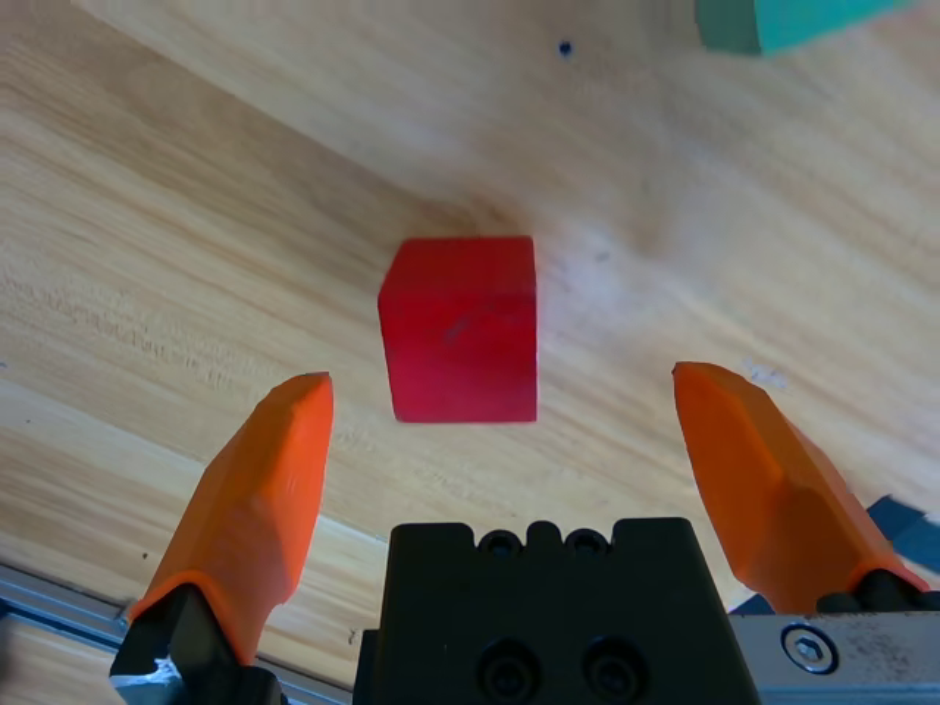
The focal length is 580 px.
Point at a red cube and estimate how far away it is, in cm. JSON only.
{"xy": [456, 297], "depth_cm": 13.0}
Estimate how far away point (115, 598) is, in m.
0.28
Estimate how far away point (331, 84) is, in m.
0.16
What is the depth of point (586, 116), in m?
0.16
